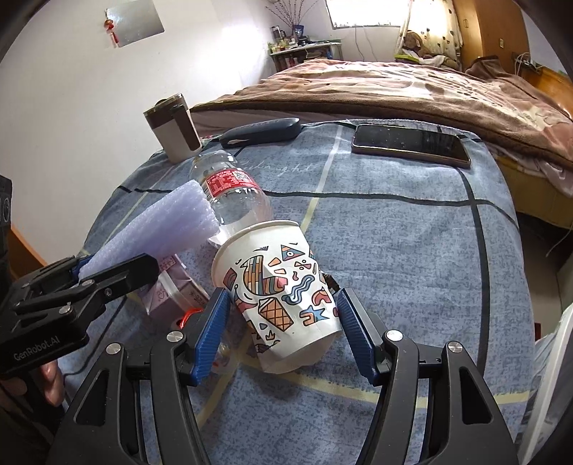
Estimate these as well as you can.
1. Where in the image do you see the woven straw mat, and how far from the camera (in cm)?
Can't see any woven straw mat
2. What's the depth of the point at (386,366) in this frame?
6.2 cm
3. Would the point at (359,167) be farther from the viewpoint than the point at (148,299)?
Yes
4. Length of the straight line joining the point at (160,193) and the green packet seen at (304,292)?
Can't see any green packet
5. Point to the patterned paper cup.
(280,287)
